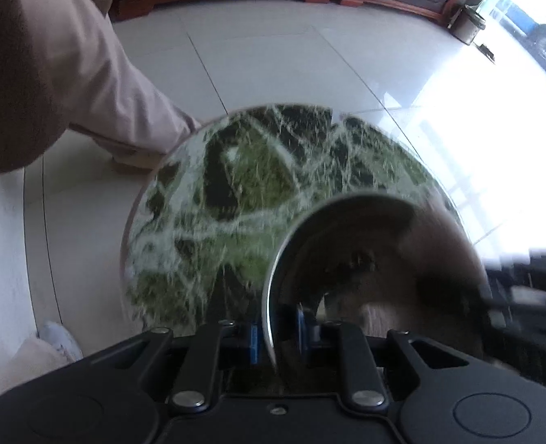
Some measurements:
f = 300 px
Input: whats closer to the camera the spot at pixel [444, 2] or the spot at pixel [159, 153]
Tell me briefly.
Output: The spot at pixel [159, 153], by the look of it.
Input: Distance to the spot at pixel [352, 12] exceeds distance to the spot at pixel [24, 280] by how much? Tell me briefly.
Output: 850 mm, approximately.
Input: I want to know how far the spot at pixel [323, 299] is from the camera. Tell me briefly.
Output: Roughly 146 mm from the viewpoint.
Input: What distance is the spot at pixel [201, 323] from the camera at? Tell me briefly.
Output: 169 mm, roughly.
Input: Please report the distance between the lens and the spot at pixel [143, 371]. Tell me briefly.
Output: Around 67 mm.
